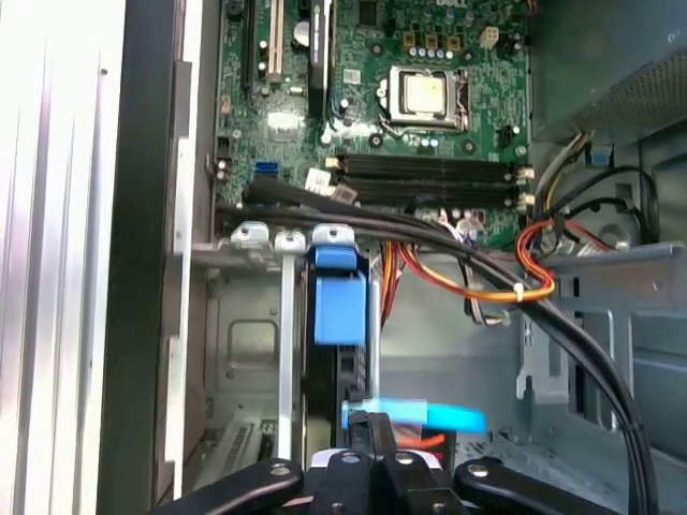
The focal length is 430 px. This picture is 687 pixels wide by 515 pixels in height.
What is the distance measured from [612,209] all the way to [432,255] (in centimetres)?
16.3

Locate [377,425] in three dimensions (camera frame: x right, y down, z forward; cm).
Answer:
(1.1, 5.5, 14.3)

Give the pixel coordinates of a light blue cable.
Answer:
(419,414)

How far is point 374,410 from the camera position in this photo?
0.170m

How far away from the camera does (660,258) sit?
21.3 cm

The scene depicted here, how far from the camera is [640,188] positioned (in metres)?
0.357

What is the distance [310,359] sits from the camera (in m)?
0.177

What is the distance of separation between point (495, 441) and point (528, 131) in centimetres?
25.3

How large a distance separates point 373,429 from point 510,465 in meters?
0.192

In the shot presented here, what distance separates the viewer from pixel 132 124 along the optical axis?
0.154 meters

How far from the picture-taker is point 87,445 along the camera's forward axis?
0.304 metres

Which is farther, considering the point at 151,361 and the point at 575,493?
the point at 575,493

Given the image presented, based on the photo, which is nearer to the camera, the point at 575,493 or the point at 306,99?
the point at 575,493

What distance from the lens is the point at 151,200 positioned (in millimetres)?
153

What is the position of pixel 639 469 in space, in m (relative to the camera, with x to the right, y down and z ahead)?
(0.143, 0.100, 0.204)

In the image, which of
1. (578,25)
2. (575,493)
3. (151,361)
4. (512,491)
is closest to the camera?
(512,491)

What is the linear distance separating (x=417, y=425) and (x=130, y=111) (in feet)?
0.534

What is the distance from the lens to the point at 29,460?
0.299 m
